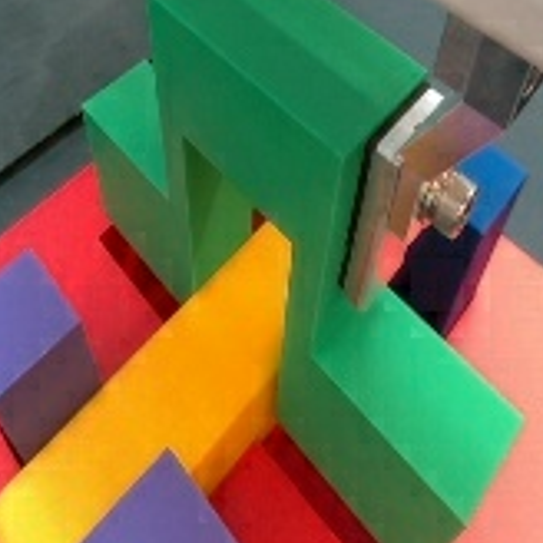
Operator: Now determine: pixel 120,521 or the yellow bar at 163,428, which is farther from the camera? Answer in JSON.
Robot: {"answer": "yellow bar at 163,428"}
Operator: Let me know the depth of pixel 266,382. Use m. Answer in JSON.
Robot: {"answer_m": 0.173}
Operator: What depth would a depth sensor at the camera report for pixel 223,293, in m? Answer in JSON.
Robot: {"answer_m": 0.186}
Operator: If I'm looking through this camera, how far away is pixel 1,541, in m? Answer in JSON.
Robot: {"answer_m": 0.142}
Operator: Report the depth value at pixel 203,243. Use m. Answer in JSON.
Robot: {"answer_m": 0.177}
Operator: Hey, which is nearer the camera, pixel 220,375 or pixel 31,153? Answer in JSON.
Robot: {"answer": "pixel 220,375"}
